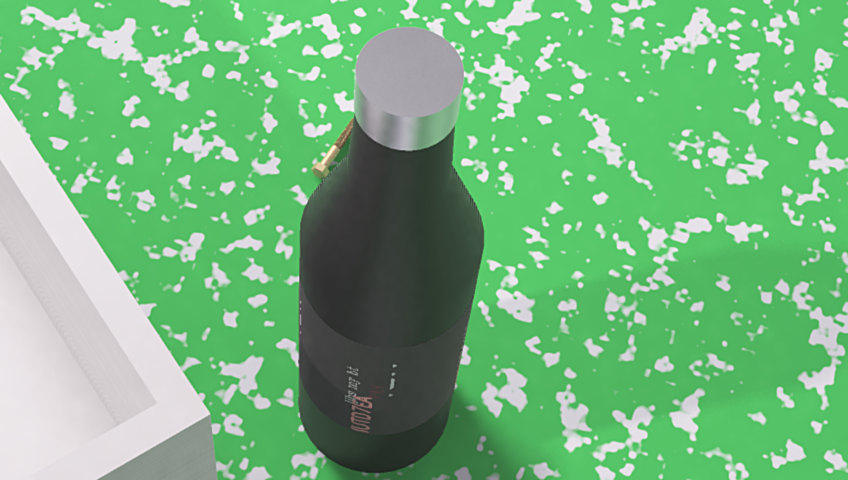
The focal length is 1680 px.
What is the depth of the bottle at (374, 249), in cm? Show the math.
Actual size ~ 5.8 cm
Edges: (299, 248), (482, 251)
Apparent size = sqrt((482 - 299)**2 + (251 - 248)**2) = 183 px
Depth = focal length * actual size / apparent size = 1680 * 5.8 / 183 = 53.2 cm
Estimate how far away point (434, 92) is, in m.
0.460
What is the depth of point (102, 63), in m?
0.732
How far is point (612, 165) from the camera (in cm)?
72.5
